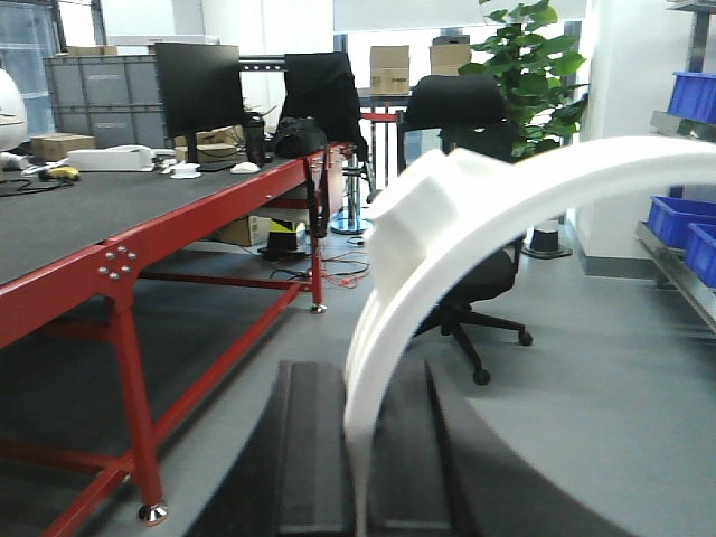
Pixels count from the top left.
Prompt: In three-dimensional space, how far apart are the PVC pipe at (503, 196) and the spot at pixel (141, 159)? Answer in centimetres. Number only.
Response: 227.8

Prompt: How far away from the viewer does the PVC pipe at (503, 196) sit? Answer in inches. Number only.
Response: 3.3

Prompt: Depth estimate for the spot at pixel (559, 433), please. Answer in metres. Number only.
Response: 1.752

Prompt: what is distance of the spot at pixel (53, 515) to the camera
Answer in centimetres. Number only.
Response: 149.9

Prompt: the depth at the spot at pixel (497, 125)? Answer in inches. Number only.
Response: 88.6

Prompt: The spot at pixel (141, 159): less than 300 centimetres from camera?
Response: Yes.

